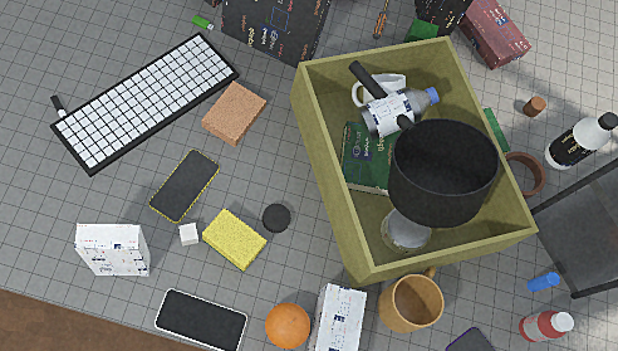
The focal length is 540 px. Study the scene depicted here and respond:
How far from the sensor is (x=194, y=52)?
1081 mm

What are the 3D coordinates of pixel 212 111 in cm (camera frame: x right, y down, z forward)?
(-18.6, -12.2, 102.3)

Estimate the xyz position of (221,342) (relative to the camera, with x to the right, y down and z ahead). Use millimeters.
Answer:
(-147, 279, 876)

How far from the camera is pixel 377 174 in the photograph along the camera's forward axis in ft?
3.374

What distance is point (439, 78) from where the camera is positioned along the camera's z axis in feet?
3.667

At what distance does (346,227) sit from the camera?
928 millimetres

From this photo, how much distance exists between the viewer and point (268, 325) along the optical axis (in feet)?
2.830

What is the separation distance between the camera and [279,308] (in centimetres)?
86.8

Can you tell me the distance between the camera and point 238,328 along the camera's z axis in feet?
2.921

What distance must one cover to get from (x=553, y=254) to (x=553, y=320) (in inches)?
6.74

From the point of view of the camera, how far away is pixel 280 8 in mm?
998

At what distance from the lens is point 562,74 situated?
1.243m

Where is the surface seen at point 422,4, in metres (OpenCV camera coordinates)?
(0.238, -0.364, 1.208)
